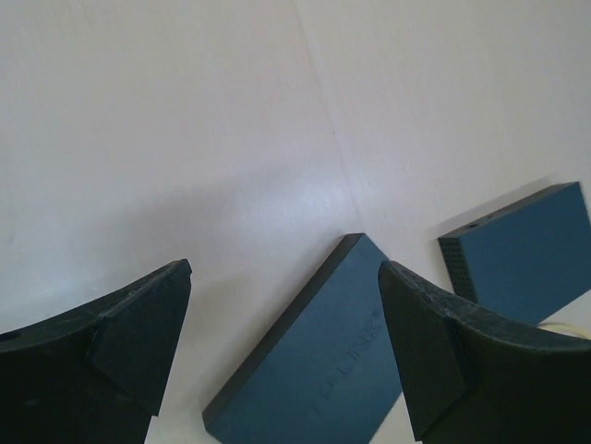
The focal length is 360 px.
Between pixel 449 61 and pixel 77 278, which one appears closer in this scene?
pixel 77 278

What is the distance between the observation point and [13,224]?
0.645 ft

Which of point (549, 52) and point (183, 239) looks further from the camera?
point (549, 52)

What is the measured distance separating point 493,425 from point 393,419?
0.783 ft

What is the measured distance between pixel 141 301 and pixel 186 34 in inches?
7.80

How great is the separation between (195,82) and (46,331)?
197 millimetres

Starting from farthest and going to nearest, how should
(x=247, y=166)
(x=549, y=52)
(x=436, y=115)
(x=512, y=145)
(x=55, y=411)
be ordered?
(x=549, y=52)
(x=512, y=145)
(x=436, y=115)
(x=247, y=166)
(x=55, y=411)

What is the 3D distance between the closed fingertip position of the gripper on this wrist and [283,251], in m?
0.102

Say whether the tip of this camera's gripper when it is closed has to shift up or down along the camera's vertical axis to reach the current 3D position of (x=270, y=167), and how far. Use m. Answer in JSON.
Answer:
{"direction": "up", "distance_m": 0.057}

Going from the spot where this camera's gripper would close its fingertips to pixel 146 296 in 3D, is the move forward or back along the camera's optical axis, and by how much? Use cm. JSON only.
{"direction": "back", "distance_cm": 4.1}

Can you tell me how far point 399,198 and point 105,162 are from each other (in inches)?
8.26

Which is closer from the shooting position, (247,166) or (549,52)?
(247,166)

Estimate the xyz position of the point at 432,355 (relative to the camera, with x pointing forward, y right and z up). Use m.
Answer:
(0.093, 0.035, -0.033)

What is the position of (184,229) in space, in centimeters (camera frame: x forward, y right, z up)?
(22.9, -7.2, -0.2)

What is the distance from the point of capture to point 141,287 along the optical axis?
0.111 meters

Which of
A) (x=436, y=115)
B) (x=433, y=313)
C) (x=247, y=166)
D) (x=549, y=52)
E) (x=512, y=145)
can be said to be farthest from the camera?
(x=549, y=52)

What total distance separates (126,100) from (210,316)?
144mm

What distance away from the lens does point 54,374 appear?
0.068 meters

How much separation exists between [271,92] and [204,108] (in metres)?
0.049

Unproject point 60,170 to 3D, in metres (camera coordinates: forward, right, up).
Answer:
(0.206, -0.137, 0.032)

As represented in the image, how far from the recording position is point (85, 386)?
3.08 inches

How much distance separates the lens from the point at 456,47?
31.7 centimetres

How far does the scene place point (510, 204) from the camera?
0.328 m

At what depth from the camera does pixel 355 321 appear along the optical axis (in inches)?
9.59

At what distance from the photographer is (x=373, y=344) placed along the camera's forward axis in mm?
248

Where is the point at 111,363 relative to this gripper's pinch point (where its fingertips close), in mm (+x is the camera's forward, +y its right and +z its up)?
(-61, -40, -18)

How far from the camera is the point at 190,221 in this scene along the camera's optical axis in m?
0.230
